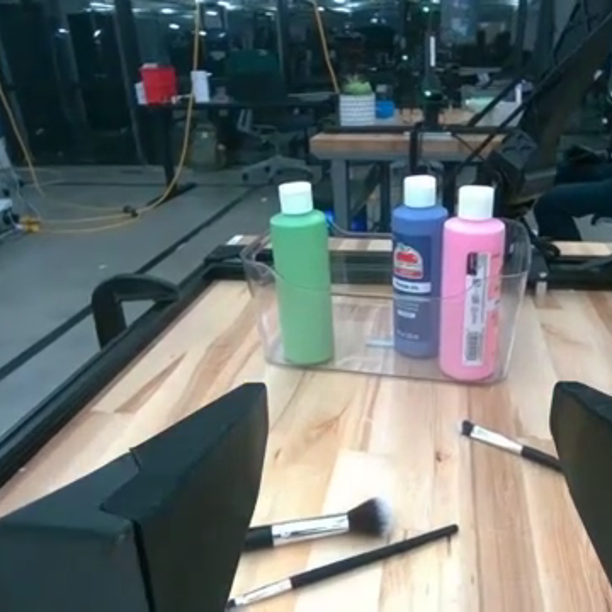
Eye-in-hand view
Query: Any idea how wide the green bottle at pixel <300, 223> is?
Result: The real width of the green bottle at pixel <300, 223> is roughly 4.5 centimeters.
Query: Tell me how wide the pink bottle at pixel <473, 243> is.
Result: Side to side, the width of the pink bottle at pixel <473, 243> is about 4.6 centimeters.
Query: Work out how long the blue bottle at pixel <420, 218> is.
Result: Lengthwise, the blue bottle at pixel <420, 218> comes in at around 15.5 centimeters.
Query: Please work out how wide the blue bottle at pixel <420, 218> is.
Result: The breadth of the blue bottle at pixel <420, 218> is about 3.8 centimeters.
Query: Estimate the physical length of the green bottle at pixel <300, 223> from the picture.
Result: The physical length of the green bottle at pixel <300, 223> comes to roughly 16.6 centimeters.
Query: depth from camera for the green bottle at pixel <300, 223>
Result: The range from the camera to the green bottle at pixel <300, 223> is 45.9 centimeters.
